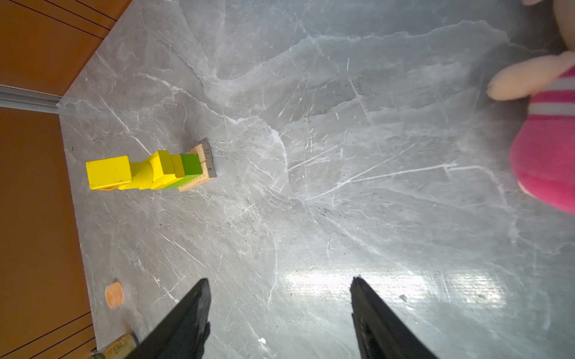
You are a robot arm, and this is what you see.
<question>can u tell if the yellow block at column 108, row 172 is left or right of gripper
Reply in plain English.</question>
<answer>For alignment with the yellow block at column 108, row 172, the direction of travel is left.</answer>
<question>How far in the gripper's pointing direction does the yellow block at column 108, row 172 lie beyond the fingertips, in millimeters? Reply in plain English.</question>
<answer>The gripper's remaining advance to be level with the yellow block at column 108, row 172 is 132 millimeters.</answer>
